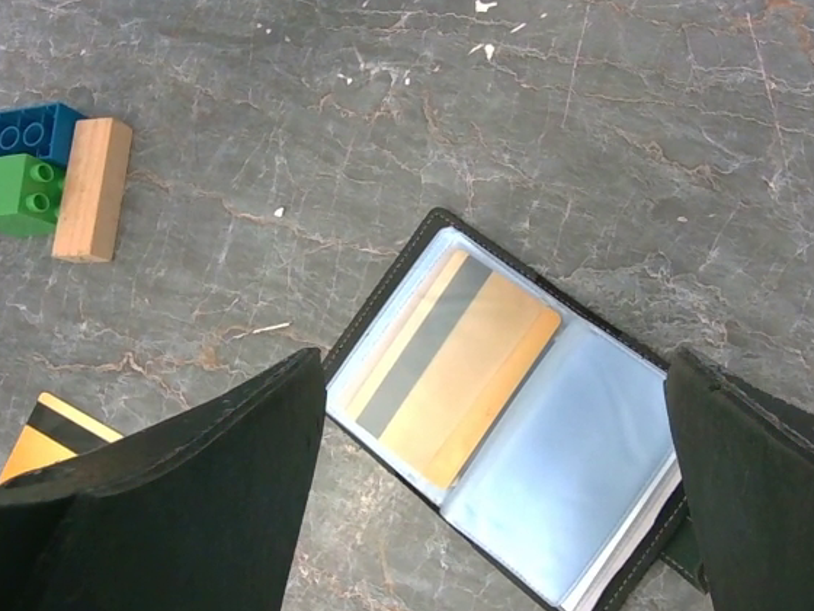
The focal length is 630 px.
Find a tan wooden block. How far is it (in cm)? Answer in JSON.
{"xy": [95, 181], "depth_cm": 32.0}
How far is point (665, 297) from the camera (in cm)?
25.7
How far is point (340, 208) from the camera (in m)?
0.300
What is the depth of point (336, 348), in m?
0.282
